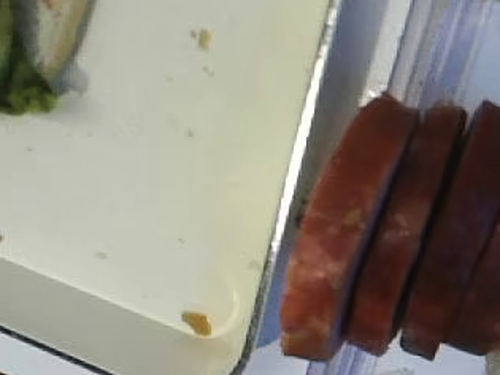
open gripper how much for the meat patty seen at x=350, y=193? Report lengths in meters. 0.014
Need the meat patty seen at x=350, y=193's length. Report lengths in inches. 2.4
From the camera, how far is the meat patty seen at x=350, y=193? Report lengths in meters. 0.156
